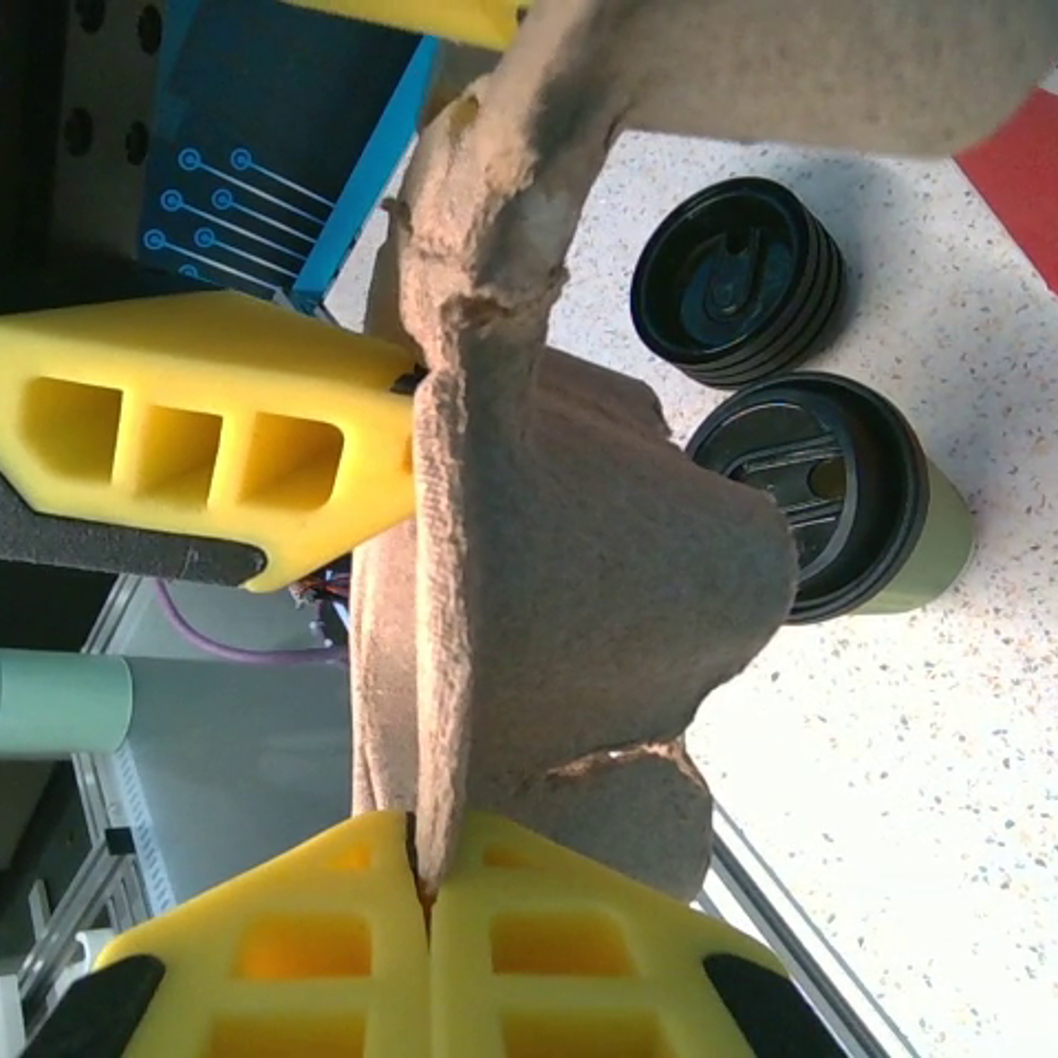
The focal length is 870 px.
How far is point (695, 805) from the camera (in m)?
0.113
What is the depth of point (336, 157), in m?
0.756
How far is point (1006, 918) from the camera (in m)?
0.324
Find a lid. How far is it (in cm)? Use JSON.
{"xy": [818, 441], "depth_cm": 28.1}
